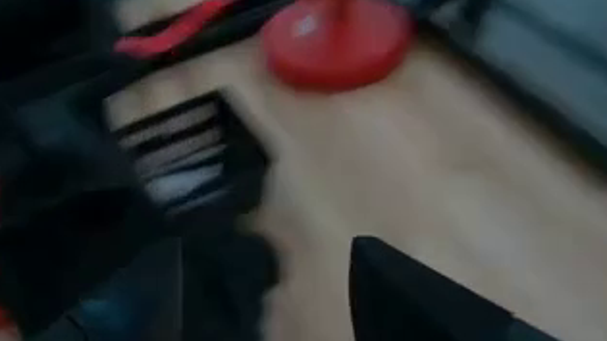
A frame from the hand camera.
Question: Tell me if the spot at 561,197 is nearer to the camera than 30 in. True or false?
Answer: true

Question: Along the viewing direction, how far away is the spot at 480,128?
Answer: around 21.6 in

Question: Judging from the image, how far is the spot at 586,149 from the spot at 561,197?
Answer: around 1.8 in

Question: i need the depth for the spot at 417,147
Answer: around 21.2 in

